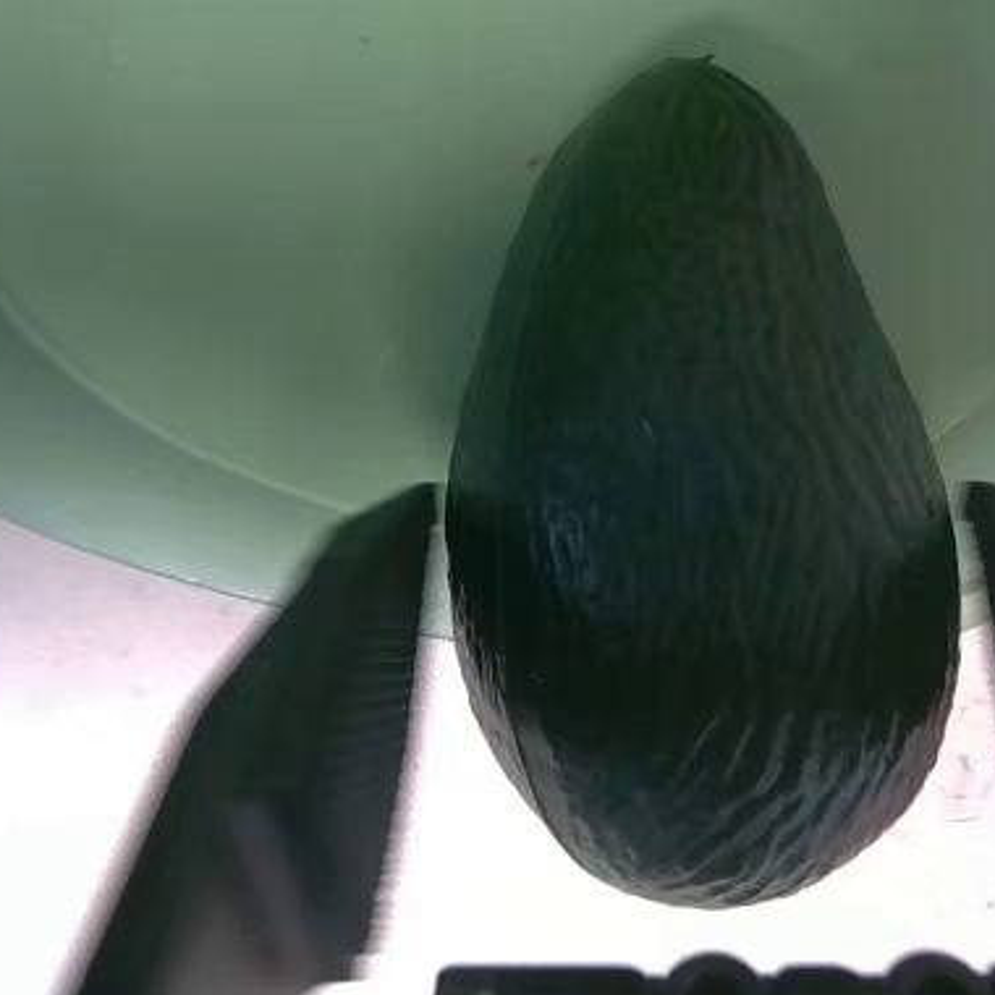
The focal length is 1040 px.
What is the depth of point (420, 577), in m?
0.109
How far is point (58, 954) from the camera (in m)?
0.163
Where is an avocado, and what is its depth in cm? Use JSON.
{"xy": [703, 548], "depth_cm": 9.6}
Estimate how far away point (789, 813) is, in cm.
10.0
